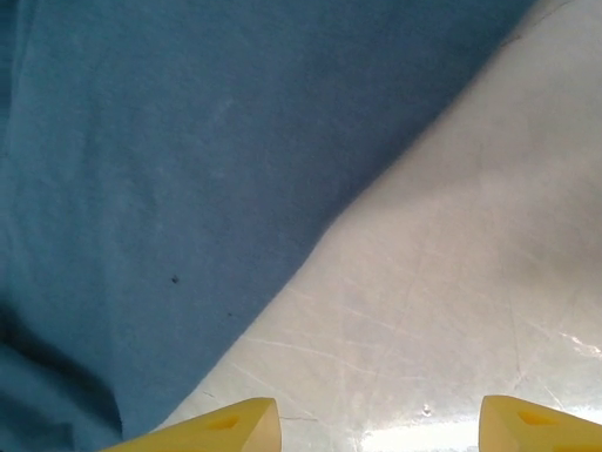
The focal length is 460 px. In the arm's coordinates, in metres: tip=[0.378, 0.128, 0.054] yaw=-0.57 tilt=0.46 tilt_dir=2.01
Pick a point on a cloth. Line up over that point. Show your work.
Cloth: pixel (200, 113)
Going straight down, the gripper lands at: (434, 338)
Gap right in the picture ≈ -0.077 m
Gap up in the picture ≈ 0.065 m
Picture right, in the arm's axes = (cos(yaw), sin(yaw)) = (cos(-0.57), sin(-0.57)) = (0.842, -0.540)
Picture up, in the arm's axes = (-sin(yaw), cos(yaw)) = (0.540, 0.842)
Move = gap right * picture right + gap up * picture up = -0.077 * (0.842, -0.540) + 0.065 * (0.540, 0.842) = (-0.030, 0.096) m
New position = tip + move = (0.378, 0.128) + (-0.030, 0.096) = (0.348, 0.224) m
Distance to move = sqrt((-0.030)^2 + 0.096^2) = 0.101 m
Lined up before moving (within 0.02 m)? 0.101 >= 0.02, so no
